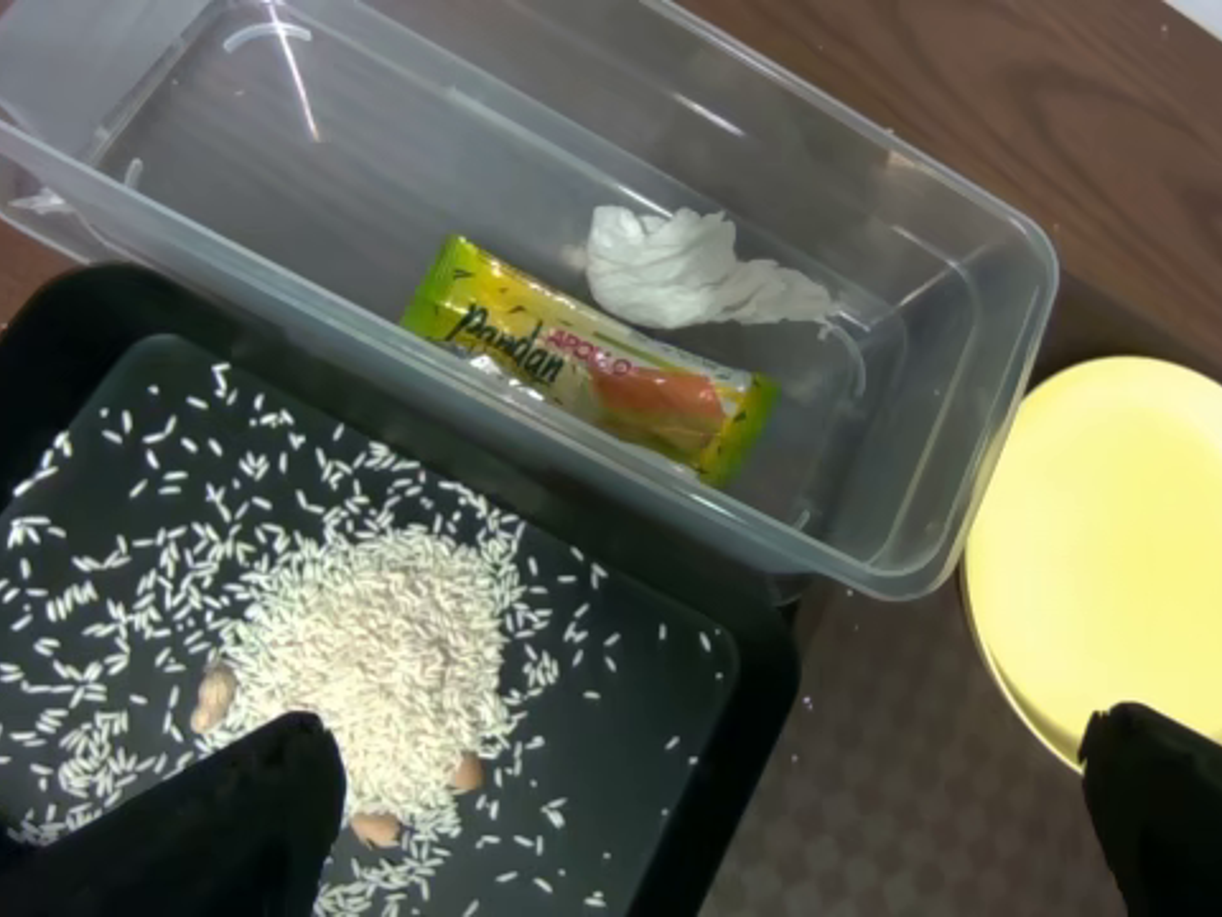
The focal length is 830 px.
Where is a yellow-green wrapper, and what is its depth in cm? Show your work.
Position in the image: (686, 406)
Edges: (428, 275), (756, 440)
Apparent size = √((756 - 428)² + (440 - 275)²) = 367 px
Real size ≈ 13.4 cm
Distance = focal length × real size / apparent size = 830 × 13.4 / 367 = 30.3 cm
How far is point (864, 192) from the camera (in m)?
0.278
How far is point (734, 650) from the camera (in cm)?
31.5
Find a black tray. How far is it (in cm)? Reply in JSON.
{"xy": [115, 332], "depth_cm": 28.0}
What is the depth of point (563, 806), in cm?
29.1
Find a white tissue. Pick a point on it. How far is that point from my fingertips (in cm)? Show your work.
Where the fingertips would meet: at (699, 751), depth ≈ 9.5 cm
White tissue: at (668, 278), depth ≈ 30.3 cm
Forward = object depth - fingertip depth = 30.3 - 9.5 = 20.8 cm
Right of the fingertips ≈ -1.4 cm
Down from the fingertips ≈ -10.0 cm
Total distance = √(forward² + right² + down²) = √(20.8² + (-1.4)² + (-10.0)²) = 23.1 cm
